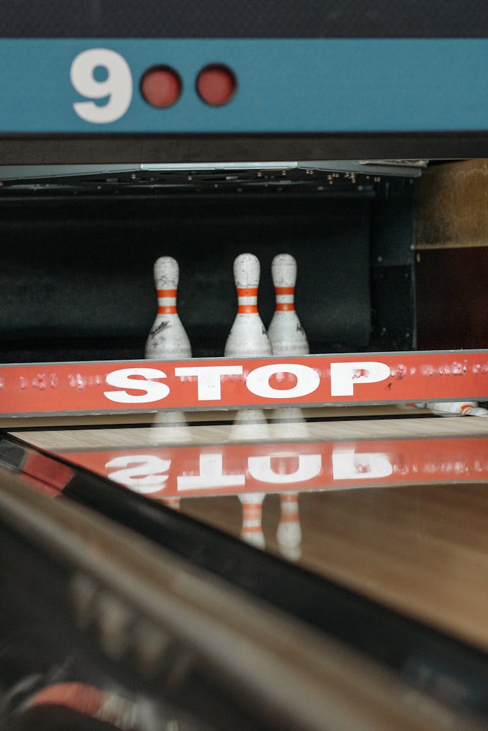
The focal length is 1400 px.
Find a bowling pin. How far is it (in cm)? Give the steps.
Location: (247, 313)
Endpoints: (246, 253), (248, 357)
Apparent span = √((248 − 246)² + (357 − 253)²) = 104 px
Real span ≈ 26.5 cm
Distance from the camera = focal length × real span / apparent span = 1400 × 26.5 / 104 = 356.7 cm
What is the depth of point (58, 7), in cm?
227.7
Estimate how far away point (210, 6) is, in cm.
229.6
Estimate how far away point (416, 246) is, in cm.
373.0
